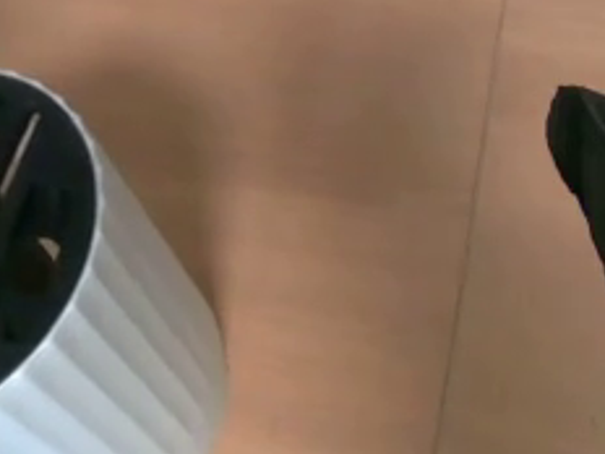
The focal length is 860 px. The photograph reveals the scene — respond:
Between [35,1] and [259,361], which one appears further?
[35,1]

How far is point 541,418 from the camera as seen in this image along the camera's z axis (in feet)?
1.392

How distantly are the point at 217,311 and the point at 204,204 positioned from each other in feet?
0.225

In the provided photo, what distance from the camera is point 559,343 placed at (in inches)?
17.33

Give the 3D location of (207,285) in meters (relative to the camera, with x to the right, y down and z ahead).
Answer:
(-0.054, 0.032, 0.479)

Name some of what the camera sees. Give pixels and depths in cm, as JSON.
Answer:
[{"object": "tabletop", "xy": [335, 1], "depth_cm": 56.8}, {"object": "white holder", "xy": [37, 366], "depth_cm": 26.8}]

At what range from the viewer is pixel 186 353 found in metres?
0.379

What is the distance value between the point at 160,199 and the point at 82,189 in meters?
0.222

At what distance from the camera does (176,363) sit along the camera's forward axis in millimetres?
368

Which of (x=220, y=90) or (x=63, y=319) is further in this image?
(x=220, y=90)

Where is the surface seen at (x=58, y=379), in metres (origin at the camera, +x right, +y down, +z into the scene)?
(-0.081, 0.051, 0.281)

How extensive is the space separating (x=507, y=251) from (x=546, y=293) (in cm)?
2.9

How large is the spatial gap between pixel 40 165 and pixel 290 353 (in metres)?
0.201

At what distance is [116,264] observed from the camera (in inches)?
11.73

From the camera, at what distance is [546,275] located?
18.04 inches

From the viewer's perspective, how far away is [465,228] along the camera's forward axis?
0.477m

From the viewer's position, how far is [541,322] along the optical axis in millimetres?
446
